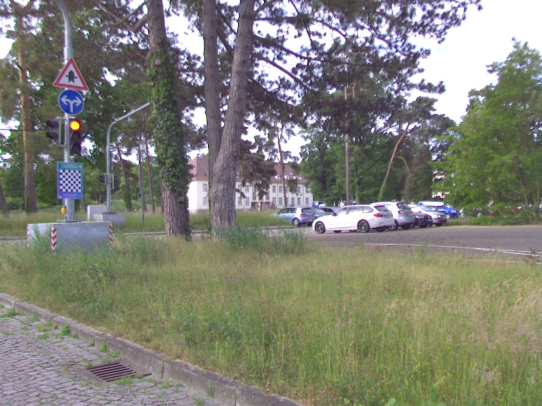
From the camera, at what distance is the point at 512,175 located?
27.1 metres

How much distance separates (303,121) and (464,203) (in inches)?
742

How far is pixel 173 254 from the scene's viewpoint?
12.3m

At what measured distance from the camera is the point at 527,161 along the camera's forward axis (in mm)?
26815

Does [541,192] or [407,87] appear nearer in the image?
[407,87]

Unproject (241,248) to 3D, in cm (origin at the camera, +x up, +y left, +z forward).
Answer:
(-99, 65, 1131)

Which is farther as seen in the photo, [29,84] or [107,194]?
[29,84]

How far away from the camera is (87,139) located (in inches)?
1746

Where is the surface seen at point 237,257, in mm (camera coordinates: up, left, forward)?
(-1143, 710, 10975)

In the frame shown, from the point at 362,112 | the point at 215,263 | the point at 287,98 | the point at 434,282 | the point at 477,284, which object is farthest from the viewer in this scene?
the point at 287,98

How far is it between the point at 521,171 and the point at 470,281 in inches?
1016

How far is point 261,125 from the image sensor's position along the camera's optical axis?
67.7 feet

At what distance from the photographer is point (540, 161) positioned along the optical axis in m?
28.8

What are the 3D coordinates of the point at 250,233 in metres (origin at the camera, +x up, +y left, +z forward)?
(-0.71, 0.47, 12.20)

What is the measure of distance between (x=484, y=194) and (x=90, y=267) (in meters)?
28.2

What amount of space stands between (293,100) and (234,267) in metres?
11.1

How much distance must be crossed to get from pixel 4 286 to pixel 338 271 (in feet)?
19.4

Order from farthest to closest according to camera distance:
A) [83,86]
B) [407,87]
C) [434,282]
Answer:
[407,87]
[83,86]
[434,282]

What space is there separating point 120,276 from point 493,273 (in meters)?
5.60

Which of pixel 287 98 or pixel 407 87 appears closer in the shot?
pixel 407 87

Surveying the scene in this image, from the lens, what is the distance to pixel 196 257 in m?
11.3

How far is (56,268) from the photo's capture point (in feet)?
28.3

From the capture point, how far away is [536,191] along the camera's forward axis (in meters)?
28.1
